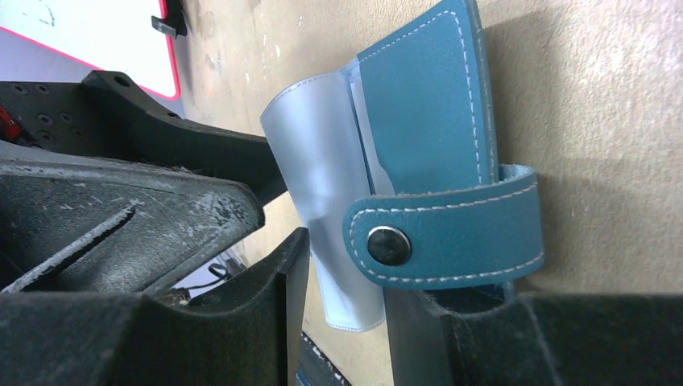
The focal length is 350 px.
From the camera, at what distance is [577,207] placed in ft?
0.277

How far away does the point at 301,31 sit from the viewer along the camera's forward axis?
0.593 feet

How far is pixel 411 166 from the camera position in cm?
10.4

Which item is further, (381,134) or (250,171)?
(250,171)

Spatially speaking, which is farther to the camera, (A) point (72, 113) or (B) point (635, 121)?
(A) point (72, 113)

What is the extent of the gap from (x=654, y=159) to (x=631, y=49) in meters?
0.022

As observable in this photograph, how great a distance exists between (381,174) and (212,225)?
0.056 metres

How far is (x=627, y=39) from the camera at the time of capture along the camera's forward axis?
68 millimetres

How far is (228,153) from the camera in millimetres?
164

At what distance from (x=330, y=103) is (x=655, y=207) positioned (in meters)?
0.092

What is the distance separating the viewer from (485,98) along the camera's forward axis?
0.080m

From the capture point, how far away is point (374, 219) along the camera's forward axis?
0.076 meters

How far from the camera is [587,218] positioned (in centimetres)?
8.3

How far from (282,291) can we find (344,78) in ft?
0.248

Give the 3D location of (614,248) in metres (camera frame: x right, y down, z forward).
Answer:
(0.061, 0.011, 0.079)

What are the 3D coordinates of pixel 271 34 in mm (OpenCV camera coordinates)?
(-47, -101, 213)

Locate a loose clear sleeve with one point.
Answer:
(326, 193)

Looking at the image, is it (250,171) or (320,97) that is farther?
(250,171)
